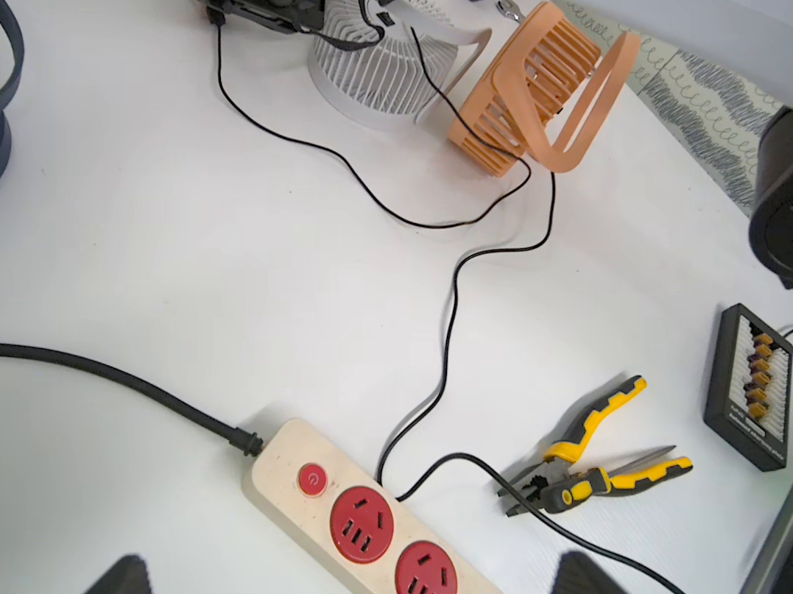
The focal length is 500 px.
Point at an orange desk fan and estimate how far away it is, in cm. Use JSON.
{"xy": [546, 61], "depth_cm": 39.1}
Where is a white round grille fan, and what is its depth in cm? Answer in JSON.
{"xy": [374, 85], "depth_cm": 43.3}
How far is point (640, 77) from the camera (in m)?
0.675
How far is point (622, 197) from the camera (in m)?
0.544
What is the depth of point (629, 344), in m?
0.447
